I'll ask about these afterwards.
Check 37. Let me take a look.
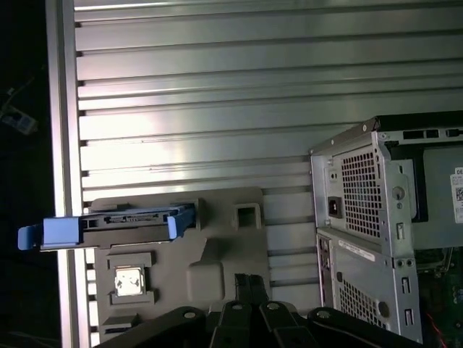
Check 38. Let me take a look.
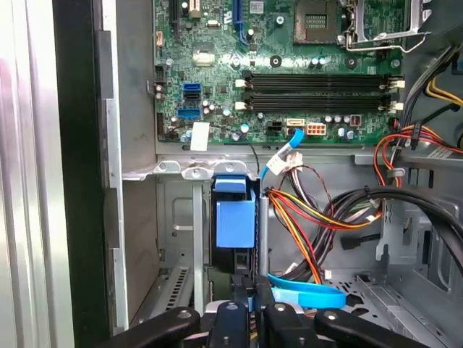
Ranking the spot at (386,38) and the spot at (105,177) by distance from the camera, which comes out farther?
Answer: the spot at (386,38)
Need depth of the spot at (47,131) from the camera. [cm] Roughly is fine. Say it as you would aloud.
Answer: thirty-one centimetres
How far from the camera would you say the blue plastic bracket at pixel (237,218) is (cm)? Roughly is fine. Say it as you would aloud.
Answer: sixteen centimetres
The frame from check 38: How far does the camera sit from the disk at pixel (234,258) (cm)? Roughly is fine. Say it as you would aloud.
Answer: sixteen centimetres
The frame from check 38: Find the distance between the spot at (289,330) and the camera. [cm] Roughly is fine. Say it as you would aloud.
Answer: nine centimetres
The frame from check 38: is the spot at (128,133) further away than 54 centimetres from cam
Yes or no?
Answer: no
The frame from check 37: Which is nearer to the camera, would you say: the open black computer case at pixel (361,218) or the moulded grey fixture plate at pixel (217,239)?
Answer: the open black computer case
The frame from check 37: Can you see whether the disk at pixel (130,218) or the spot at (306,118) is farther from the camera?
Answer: the spot at (306,118)
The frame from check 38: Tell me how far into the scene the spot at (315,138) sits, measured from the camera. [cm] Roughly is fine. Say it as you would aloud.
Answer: twenty-nine centimetres
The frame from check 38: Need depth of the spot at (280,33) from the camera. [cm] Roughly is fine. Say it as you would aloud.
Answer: twenty-eight centimetres
